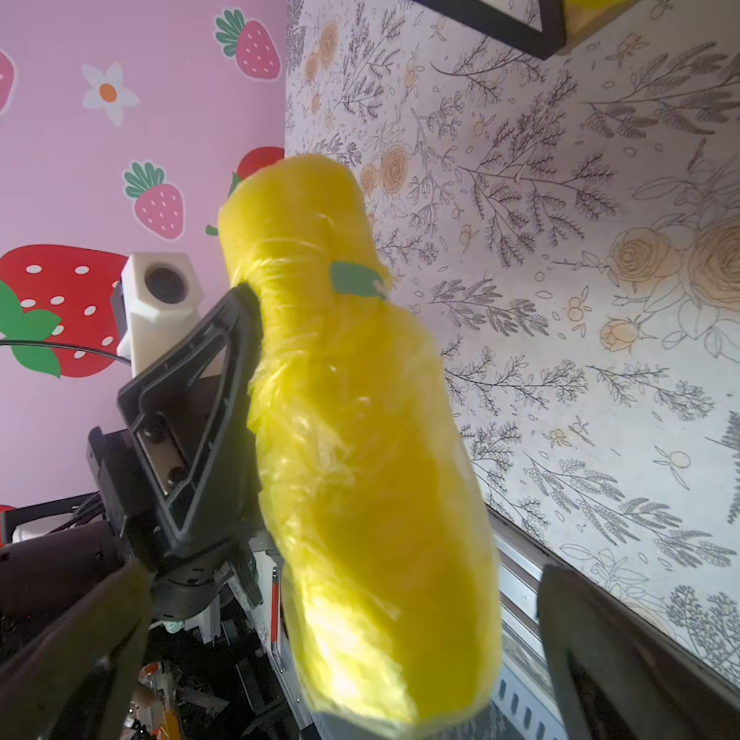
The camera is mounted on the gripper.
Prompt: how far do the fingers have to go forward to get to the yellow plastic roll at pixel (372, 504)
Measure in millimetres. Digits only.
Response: 12

